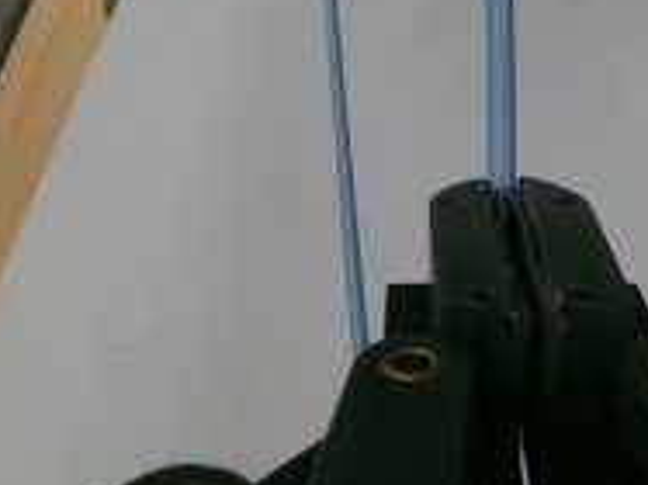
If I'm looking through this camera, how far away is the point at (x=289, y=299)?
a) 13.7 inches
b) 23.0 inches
a

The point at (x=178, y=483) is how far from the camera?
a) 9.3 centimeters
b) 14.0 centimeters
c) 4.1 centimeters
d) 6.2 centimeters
d

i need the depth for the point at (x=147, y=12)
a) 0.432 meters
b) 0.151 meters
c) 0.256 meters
a

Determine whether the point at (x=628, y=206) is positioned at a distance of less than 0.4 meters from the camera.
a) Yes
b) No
a

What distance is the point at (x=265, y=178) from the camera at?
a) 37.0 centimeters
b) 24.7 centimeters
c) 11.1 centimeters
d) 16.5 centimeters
a

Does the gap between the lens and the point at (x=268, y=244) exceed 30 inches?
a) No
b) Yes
a

